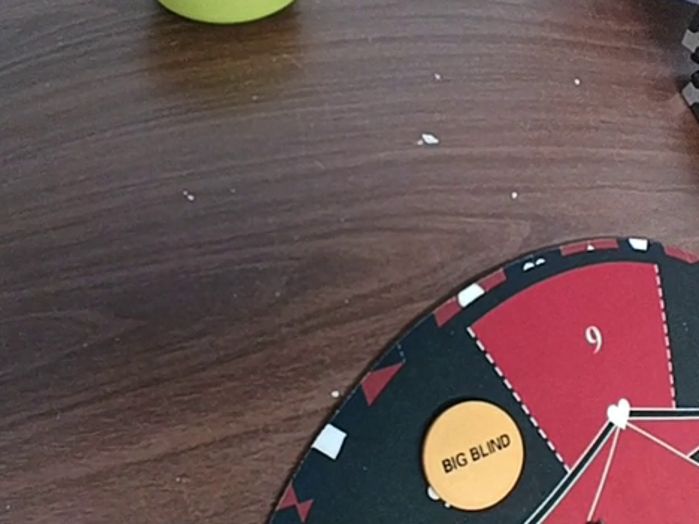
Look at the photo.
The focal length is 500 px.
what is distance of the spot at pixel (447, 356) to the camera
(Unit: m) Approximately 0.220 m
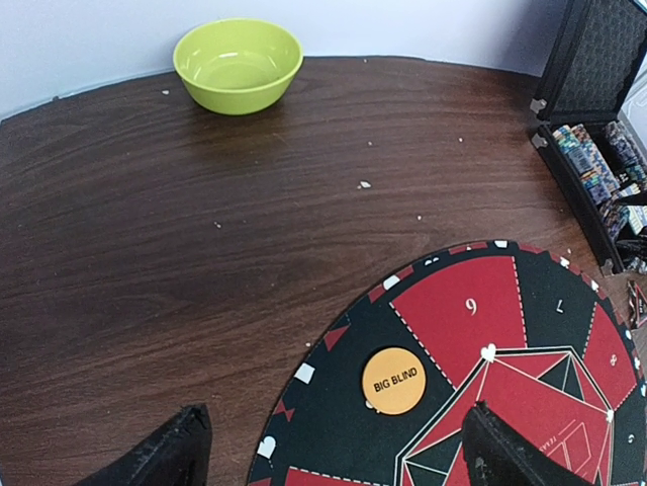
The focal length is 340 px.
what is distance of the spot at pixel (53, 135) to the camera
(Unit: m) Approximately 0.237 m
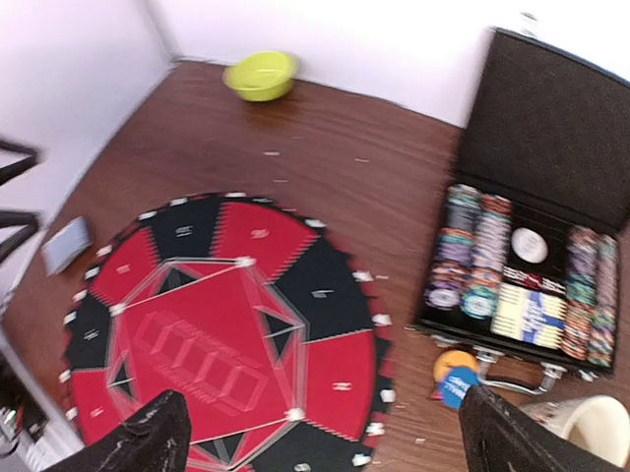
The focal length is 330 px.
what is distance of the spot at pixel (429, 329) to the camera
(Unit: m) Approximately 0.345 m
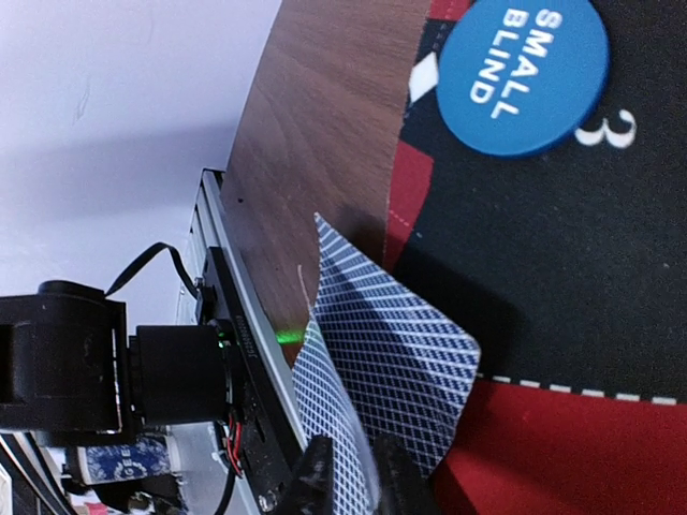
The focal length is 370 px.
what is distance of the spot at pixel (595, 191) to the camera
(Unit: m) Approximately 0.061 m
